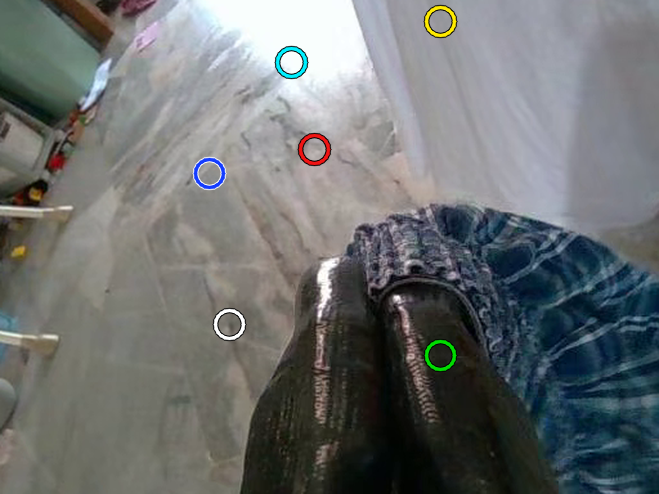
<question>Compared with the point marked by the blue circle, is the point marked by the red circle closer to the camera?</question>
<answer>Yes.</answer>
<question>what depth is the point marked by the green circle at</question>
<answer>Roughly 0.06 metres.</answer>
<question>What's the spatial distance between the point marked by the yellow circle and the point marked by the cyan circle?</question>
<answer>That's roughly 0.85 metres.</answer>
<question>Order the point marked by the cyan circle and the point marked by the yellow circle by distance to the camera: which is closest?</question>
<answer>The point marked by the yellow circle is closer to the camera.</answer>
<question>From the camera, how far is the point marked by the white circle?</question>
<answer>Somewhere near 1.12 metres.</answer>
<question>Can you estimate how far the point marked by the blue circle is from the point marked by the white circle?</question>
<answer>Looks like 0.48 metres.</answer>
